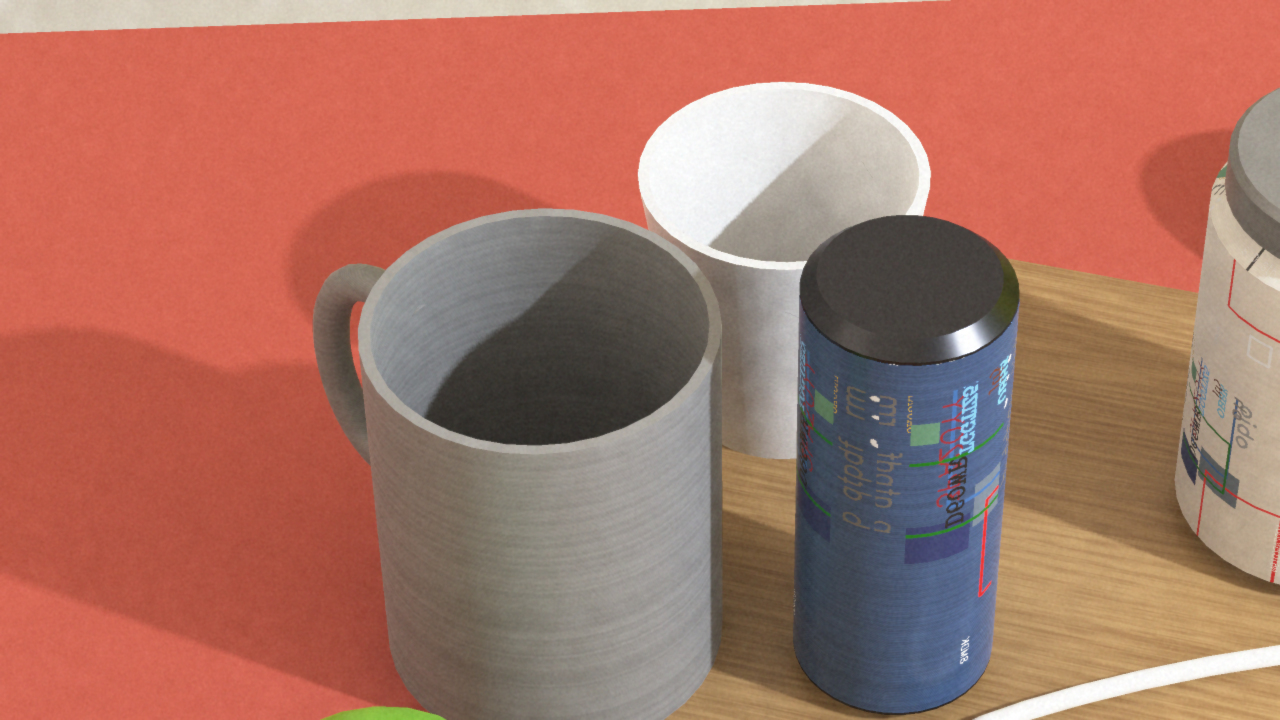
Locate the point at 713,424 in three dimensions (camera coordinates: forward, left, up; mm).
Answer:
(833, -18, -16)

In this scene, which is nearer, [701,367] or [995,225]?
[701,367]

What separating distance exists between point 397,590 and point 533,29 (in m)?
0.291

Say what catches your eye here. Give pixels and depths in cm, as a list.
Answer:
- cup [773, 208]: 96.2 cm

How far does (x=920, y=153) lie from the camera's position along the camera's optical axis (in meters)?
0.918

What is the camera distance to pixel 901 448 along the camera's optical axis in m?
0.806

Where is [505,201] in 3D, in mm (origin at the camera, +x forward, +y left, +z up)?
(1034, 42, 49)

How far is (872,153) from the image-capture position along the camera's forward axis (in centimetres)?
93.8

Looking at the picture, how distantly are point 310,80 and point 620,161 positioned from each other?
109 millimetres

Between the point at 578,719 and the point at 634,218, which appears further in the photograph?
the point at 634,218

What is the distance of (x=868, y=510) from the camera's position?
823 millimetres

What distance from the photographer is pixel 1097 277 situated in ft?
3.289

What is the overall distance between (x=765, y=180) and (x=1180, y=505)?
0.150 metres

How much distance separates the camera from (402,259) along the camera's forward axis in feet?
2.785

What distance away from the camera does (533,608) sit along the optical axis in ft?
2.735

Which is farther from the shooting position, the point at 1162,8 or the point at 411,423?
the point at 1162,8

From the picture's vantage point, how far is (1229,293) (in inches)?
33.65

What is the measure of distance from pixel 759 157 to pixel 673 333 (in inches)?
4.04
